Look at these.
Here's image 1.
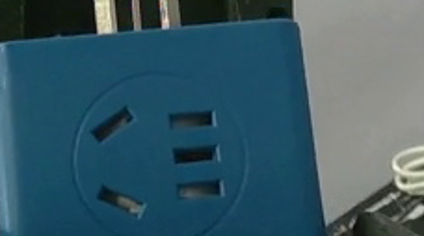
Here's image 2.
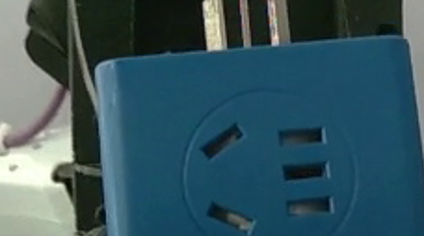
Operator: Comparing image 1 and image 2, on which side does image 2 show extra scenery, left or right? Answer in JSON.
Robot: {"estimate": "left"}
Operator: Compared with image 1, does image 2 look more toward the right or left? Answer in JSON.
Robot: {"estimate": "left"}
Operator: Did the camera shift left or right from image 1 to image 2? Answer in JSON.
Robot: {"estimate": "left"}
